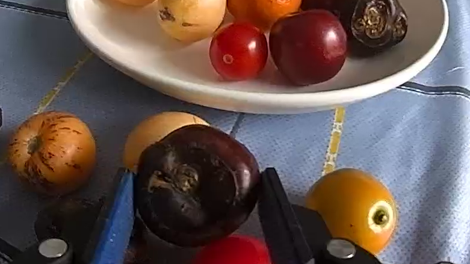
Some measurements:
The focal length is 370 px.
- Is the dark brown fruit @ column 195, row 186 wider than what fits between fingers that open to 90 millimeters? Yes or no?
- No
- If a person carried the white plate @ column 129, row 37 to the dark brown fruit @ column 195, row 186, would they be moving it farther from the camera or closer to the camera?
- Closer
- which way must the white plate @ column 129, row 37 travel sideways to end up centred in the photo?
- Right
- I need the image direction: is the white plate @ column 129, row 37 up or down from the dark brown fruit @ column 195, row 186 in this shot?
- Up
